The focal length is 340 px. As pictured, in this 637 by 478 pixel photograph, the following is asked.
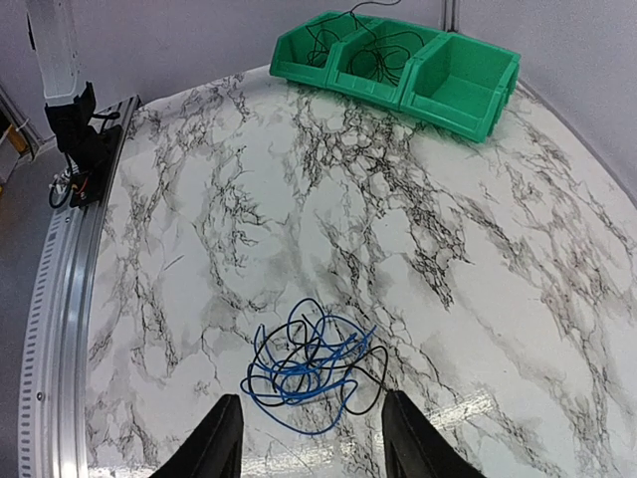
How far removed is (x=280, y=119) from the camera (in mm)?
492

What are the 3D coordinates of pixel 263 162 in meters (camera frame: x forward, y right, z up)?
(0.441, -0.061, 0.096)

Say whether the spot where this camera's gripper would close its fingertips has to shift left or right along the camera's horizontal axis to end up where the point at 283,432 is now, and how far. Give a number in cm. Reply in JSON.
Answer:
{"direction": "left", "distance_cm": 2.3}

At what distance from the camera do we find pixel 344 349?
0.287 metres

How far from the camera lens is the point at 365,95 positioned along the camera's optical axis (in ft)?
1.464

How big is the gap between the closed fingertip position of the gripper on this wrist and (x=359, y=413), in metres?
0.187

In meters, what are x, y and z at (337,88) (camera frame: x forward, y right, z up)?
(0.466, 0.040, 0.215)

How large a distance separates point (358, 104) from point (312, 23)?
0.662 feet

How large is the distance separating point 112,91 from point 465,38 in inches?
27.83

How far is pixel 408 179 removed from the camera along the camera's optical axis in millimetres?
387

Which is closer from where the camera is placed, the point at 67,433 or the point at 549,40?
the point at 67,433

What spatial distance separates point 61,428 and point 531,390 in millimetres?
472

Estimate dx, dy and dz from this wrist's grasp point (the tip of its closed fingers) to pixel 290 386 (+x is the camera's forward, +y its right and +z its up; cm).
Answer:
(18.1, -1.8, -7.7)

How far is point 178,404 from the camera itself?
275 mm

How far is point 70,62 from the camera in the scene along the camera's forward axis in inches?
13.72

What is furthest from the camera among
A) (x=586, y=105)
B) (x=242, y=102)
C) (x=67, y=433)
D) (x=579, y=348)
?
(x=242, y=102)

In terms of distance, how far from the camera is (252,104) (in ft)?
1.746

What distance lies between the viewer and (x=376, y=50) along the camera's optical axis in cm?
51.3

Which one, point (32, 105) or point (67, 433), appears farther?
point (32, 105)

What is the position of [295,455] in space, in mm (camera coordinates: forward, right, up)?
(239, -12, -177)

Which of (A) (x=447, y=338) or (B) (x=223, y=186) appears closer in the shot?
(A) (x=447, y=338)

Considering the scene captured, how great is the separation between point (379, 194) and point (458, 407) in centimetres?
23.8

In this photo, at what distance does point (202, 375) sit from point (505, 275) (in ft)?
1.001

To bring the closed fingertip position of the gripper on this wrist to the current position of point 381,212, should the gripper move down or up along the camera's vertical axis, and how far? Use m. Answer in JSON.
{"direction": "up", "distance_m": 0.077}

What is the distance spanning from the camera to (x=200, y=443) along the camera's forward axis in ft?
0.217

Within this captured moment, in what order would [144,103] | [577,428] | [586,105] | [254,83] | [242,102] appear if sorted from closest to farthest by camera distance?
[577,428]
[586,105]
[242,102]
[254,83]
[144,103]

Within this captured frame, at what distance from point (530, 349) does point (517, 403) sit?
52mm
